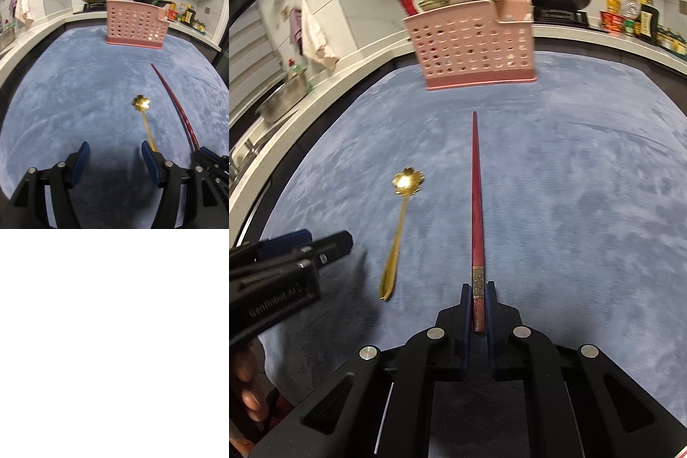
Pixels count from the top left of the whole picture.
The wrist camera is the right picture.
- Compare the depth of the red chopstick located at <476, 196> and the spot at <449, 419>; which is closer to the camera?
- the spot at <449, 419>
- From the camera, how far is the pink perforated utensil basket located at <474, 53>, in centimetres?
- 24.6cm
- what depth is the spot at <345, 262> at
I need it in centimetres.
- 17.7cm
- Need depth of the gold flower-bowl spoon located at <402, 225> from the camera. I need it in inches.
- 7.0in
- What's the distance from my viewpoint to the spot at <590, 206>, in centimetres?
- 14.4cm
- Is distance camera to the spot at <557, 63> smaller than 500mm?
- yes
